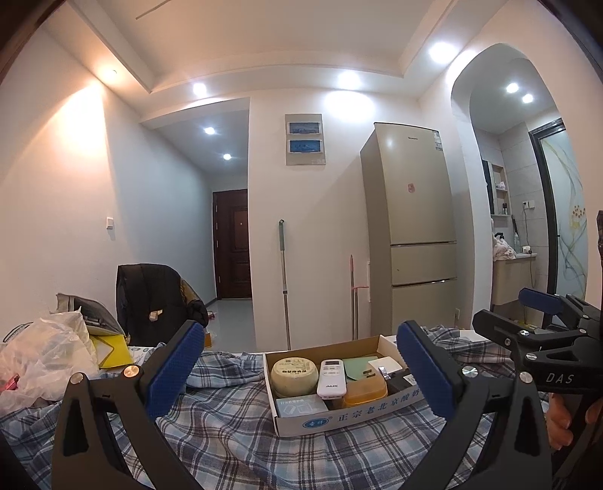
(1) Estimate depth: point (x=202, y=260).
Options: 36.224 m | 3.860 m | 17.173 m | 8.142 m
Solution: 3.860 m
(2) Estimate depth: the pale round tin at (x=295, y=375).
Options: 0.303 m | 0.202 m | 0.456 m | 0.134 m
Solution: 0.303 m
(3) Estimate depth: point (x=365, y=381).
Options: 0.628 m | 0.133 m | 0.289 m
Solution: 0.289 m
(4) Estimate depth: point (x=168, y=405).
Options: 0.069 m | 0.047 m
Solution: 0.069 m
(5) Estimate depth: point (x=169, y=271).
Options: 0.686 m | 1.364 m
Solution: 1.364 m
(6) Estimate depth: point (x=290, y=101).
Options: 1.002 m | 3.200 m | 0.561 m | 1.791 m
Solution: 1.791 m
